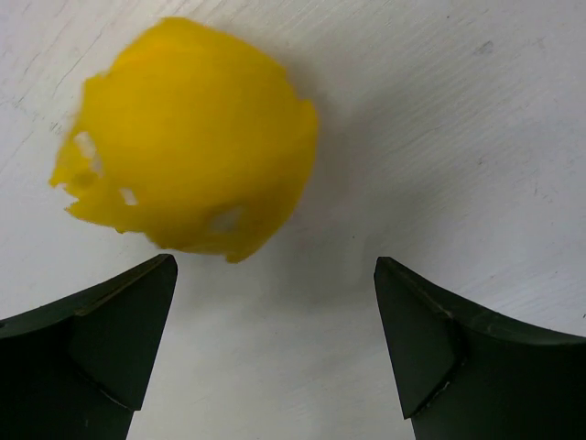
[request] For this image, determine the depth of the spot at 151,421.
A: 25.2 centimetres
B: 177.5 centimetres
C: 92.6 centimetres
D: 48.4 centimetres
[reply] A
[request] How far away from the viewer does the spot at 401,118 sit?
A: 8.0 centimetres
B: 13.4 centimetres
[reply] B
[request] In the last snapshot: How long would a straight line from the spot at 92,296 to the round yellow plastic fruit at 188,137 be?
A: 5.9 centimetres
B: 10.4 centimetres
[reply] A
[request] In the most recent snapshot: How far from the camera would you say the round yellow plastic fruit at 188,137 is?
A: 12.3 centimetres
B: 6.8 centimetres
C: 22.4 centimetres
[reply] A
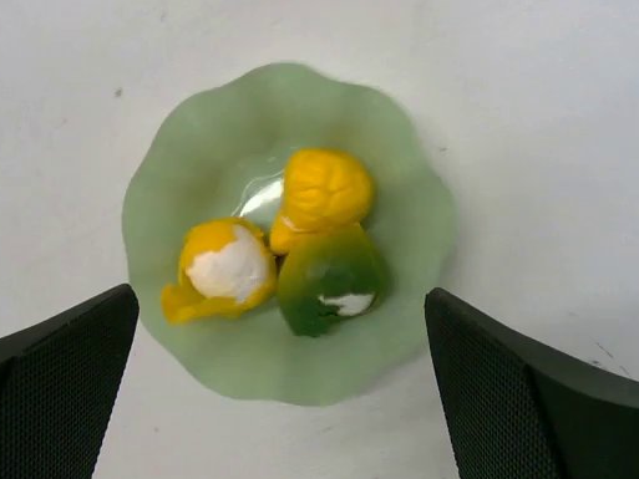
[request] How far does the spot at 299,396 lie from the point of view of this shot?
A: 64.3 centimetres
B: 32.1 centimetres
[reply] B
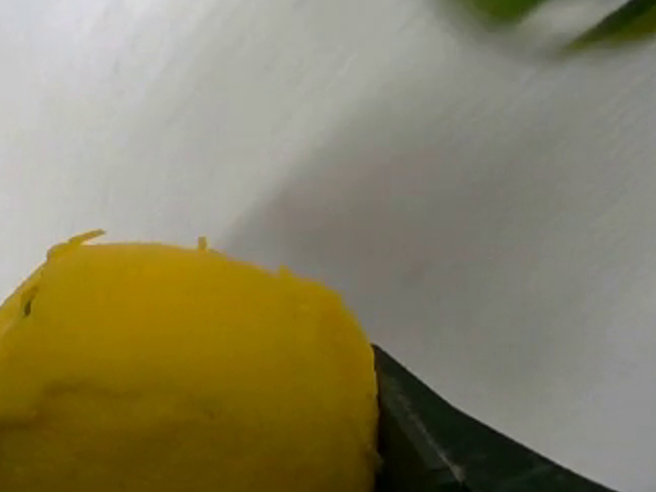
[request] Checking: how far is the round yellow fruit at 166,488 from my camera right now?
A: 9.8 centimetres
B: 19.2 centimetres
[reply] A
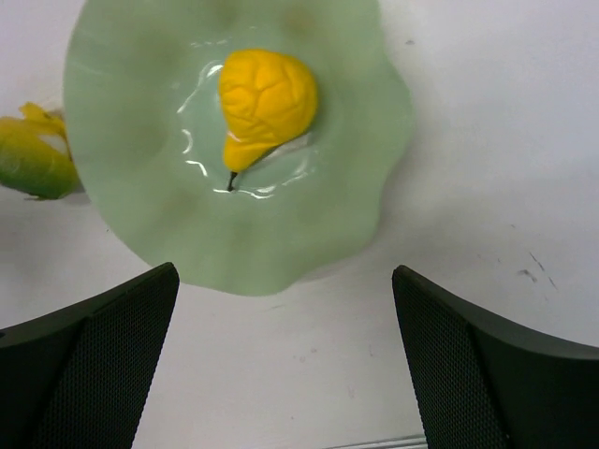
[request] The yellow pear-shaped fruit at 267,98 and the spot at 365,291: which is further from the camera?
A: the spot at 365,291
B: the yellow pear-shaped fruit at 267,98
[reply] A
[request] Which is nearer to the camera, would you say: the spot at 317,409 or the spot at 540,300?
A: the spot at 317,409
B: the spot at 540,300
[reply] B
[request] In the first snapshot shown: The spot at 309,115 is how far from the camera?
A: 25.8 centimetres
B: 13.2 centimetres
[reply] B
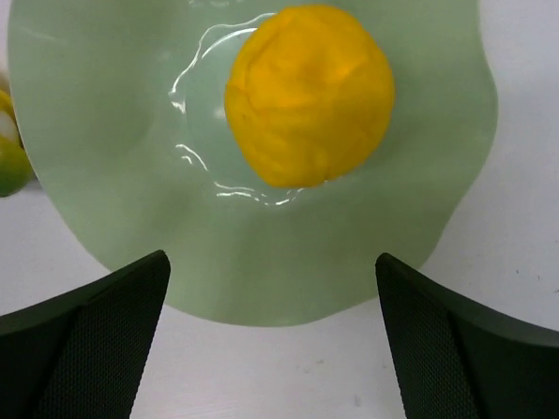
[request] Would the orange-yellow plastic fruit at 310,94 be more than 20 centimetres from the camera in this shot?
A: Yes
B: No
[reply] B
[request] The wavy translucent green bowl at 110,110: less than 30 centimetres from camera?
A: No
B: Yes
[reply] B
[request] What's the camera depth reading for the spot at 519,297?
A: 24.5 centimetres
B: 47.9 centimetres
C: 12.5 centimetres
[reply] A
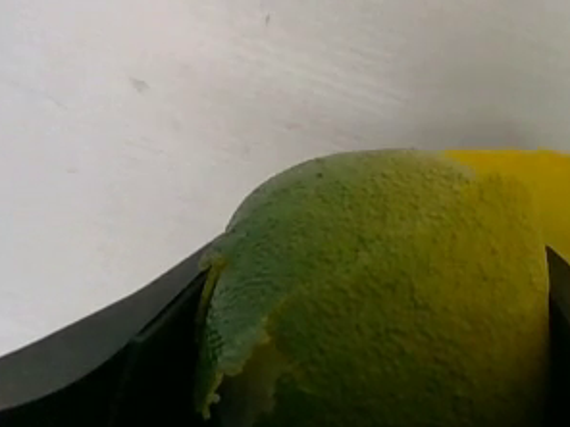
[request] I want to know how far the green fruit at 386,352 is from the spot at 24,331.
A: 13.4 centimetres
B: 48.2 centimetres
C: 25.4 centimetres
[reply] C
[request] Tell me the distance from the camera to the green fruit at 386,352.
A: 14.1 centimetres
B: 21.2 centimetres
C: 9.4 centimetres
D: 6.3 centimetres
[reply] C
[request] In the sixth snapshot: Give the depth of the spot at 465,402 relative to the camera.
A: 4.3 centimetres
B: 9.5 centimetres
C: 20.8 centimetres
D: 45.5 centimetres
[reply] B
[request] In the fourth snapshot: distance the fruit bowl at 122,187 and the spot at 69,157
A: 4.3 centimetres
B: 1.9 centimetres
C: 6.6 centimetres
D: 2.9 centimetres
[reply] C
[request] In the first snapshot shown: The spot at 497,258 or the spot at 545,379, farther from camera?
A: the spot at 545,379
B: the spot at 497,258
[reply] B
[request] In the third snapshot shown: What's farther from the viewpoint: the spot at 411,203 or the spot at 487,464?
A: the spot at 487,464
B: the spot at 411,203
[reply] B
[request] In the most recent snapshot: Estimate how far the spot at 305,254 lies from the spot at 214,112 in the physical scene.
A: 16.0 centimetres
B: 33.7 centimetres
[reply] A
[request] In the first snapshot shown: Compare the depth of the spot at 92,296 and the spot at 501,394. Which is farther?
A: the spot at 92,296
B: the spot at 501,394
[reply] A
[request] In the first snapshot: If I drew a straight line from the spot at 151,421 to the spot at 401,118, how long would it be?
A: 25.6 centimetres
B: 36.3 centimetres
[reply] A
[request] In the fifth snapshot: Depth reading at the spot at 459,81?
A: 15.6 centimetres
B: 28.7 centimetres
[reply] A
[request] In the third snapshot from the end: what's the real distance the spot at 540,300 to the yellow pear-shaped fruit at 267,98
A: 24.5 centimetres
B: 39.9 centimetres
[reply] A
